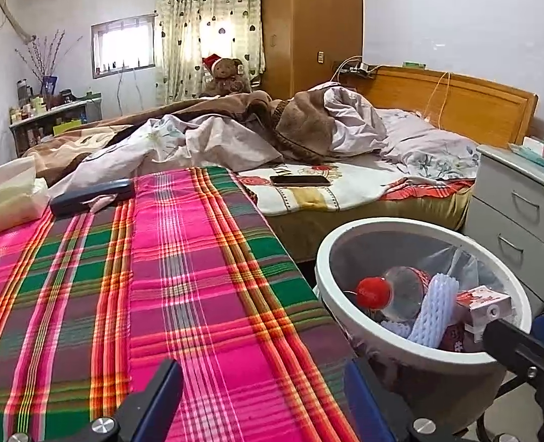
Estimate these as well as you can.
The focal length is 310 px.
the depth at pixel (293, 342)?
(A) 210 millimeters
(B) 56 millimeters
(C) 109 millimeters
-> (A)
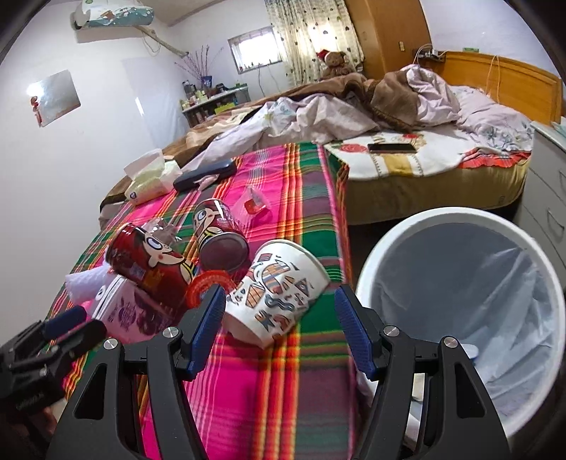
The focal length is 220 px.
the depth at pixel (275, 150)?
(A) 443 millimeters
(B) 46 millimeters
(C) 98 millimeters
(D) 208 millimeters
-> (A)
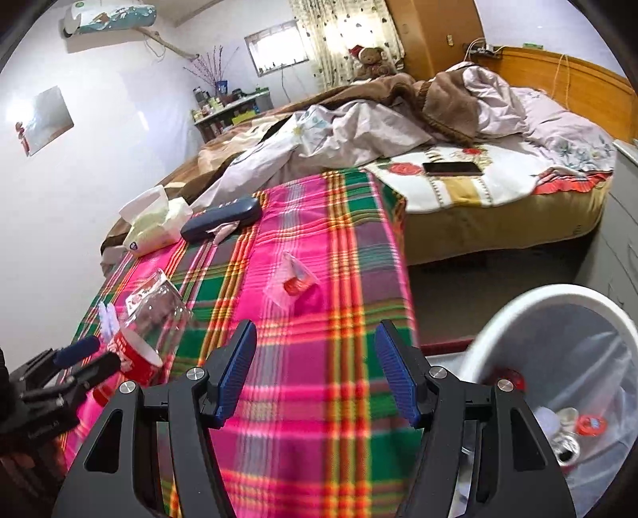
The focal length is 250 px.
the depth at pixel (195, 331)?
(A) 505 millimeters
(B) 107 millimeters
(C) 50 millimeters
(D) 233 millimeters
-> (D)
